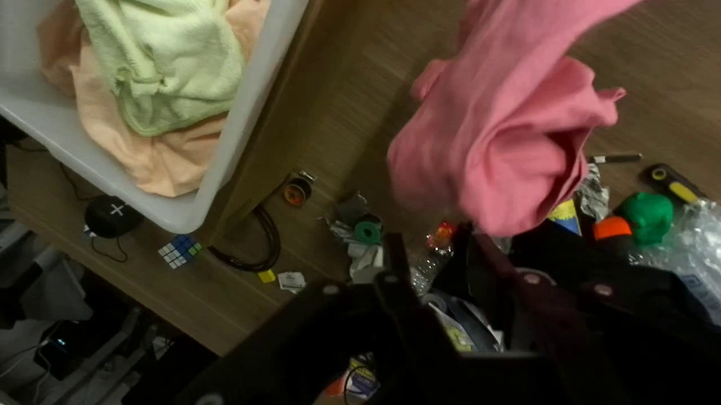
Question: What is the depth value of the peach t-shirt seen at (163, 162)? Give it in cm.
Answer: 42.3 cm or so.

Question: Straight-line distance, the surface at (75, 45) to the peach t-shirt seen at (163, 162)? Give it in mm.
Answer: That's roughly 152 mm.

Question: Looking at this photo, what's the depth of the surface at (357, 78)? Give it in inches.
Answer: I'd estimate 26.0 in.

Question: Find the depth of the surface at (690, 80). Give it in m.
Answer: Approximately 0.539 m.

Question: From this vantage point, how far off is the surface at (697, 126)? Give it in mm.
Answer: The depth is 562 mm.

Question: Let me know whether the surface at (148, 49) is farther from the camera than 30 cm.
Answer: yep

